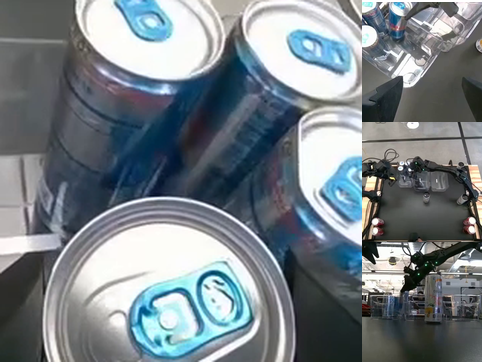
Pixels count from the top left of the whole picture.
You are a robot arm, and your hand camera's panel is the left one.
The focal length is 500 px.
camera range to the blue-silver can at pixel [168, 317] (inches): 3.7
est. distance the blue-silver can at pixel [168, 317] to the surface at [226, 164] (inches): 4.3
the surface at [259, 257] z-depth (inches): 4.0
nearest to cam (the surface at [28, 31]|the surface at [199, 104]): surface at [199, 104]
